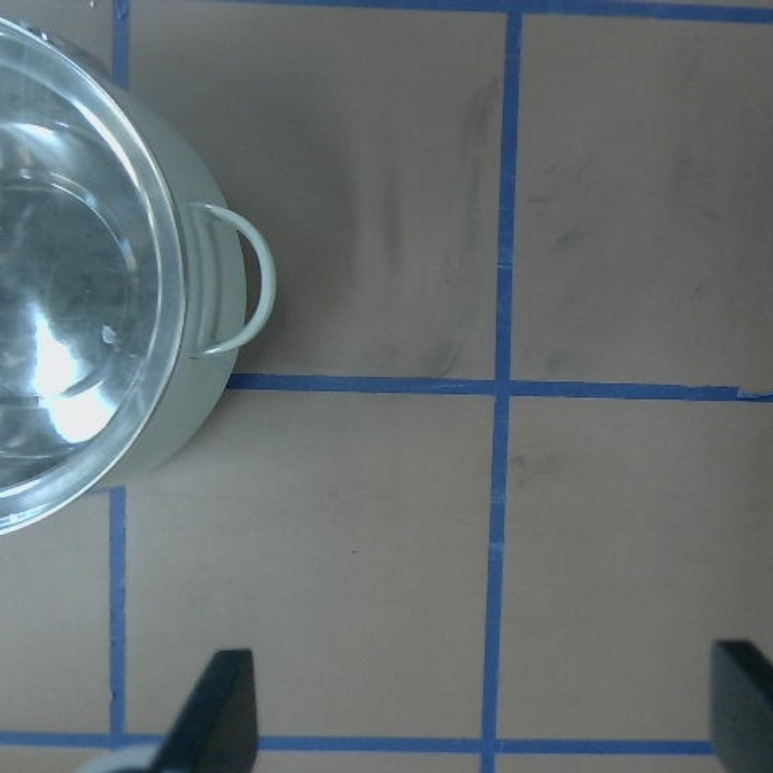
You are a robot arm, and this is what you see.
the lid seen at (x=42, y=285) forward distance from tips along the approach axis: 27.2 cm
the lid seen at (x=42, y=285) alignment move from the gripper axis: left 22.8 cm, up 9.1 cm
